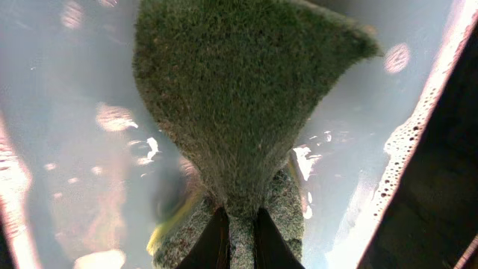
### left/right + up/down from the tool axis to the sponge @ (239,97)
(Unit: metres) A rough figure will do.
right by 0.00 and up by 0.05

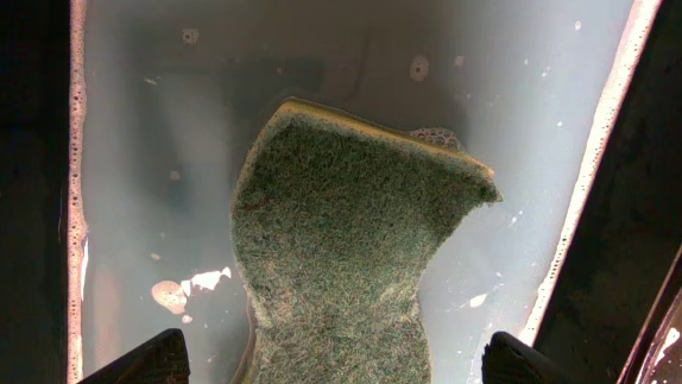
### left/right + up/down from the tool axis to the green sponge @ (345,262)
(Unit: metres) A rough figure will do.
right by 0.00 and up by 0.01

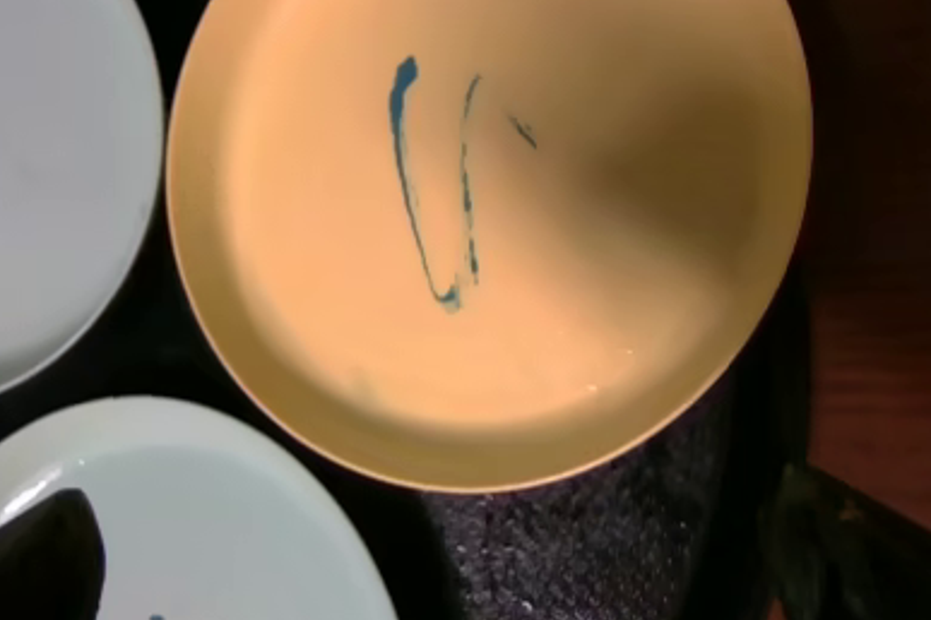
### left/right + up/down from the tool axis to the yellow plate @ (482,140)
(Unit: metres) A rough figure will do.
right by 0.02 and up by 0.01

